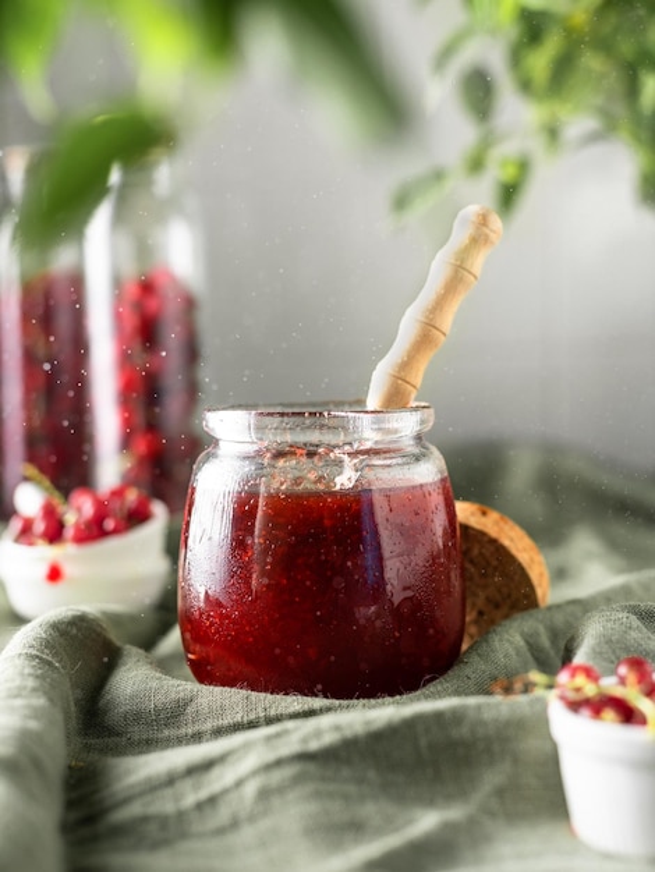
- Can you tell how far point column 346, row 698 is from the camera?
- about 488 millimeters
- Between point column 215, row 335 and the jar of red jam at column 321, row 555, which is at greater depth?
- point column 215, row 335
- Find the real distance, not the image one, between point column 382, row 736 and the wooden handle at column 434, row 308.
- about 138 millimeters
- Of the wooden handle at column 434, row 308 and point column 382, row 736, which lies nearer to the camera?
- point column 382, row 736
